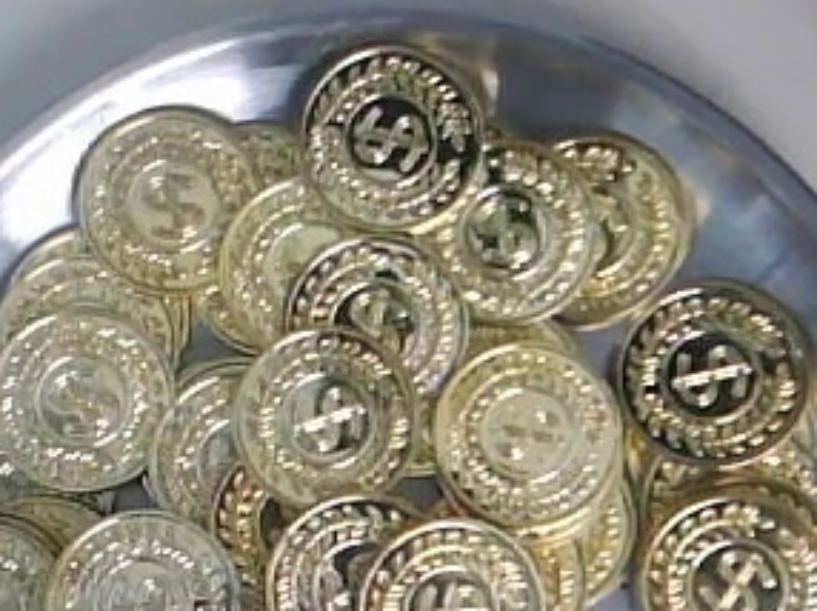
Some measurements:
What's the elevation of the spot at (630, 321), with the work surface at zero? about 0.0 centimeters
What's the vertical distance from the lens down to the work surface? about 26.1 centimeters
